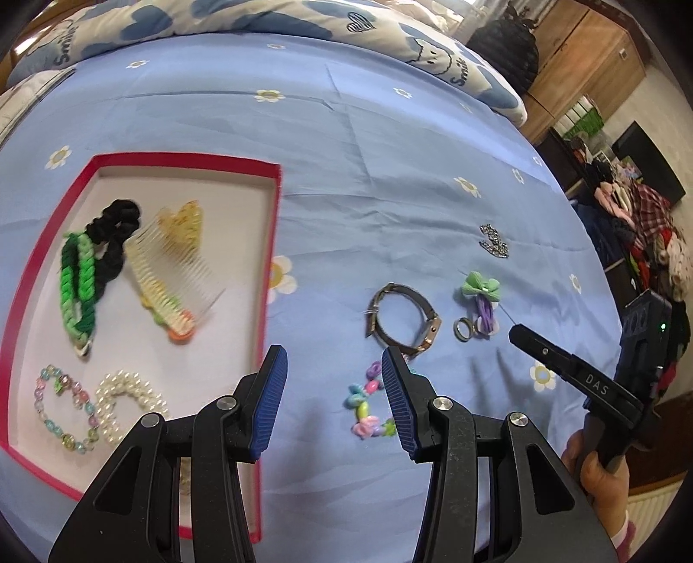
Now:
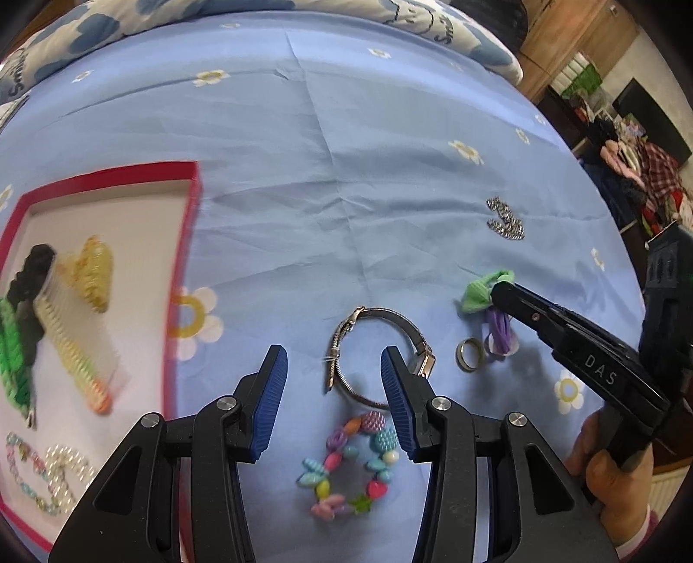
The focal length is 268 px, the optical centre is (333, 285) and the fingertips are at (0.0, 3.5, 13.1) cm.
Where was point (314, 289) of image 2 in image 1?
[359, 268]
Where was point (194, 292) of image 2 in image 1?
[274, 258]
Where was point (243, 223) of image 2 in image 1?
[307, 216]
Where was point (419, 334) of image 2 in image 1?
[429, 305]
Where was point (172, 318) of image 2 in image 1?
[265, 270]
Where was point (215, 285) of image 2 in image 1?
[289, 255]
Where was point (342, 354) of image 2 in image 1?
[380, 310]
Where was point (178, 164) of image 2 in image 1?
[264, 164]
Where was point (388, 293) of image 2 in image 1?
[409, 278]
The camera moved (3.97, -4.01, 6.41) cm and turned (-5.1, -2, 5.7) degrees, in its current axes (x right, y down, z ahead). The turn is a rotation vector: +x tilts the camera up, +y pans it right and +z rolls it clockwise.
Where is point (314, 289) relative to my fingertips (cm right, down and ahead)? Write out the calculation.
Match in image 1: (359, 268)
Lens distortion: small
Without the rotation = (359, 268) rotated by (5.1, 2, -5.7) degrees = (366, 241)
Parallax in x = 366 − 314 = 52 px
Pixels from centre = 366 − 333 = 33 px
Depth = (focal length × move right − pixels from centre × move ahead) / parallax = (268 × 3.97 − 33 × 6.41) / 52 = (1063.96 − 211.53) / 52 = 852.43 / 52 = 16.4 cm
Right of the camera = (x − centre x) × depth / focal length = (314 − 333) × 16.4 / 268 = -1.2 cm
Down from the camera = (y − centre y) × depth / focal length = (289 − 285) × 16.4 / 268 = 0.2 cm
Offset = (right, down, depth) − fingertips = (-1.2, 0.2, 16.4) − (0.0, 3.5, 13.1) = (-1.2, -3.3, 3.3) cm
Between the fingers? no
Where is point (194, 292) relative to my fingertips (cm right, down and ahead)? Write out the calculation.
Match in image 1: (274, 258)
Lens distortion: too large to triangulate
Depth ≈ 14.4 cm
Right of the camera ≈ -8.3 cm
Down from the camera ≈ 0.4 cm
Offset = (right, down, depth) − fingertips = (-8.3, 0.4, 14.4) − (0.0, 3.5, 13.1) = (-8.3, -3.1, 1.3) cm
Between the fingers? no
